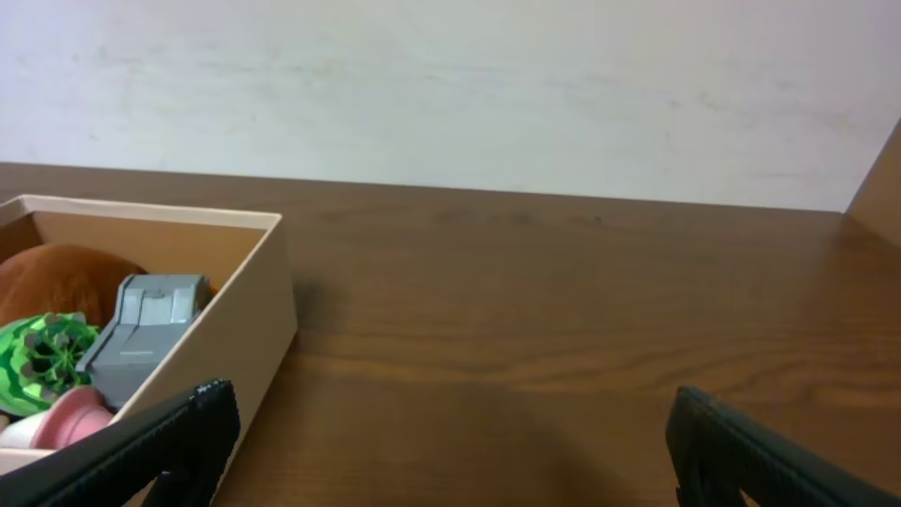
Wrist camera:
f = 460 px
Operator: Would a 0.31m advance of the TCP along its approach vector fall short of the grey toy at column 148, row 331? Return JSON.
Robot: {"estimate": false}
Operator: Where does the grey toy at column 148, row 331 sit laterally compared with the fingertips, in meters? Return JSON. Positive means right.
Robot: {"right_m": -0.171}
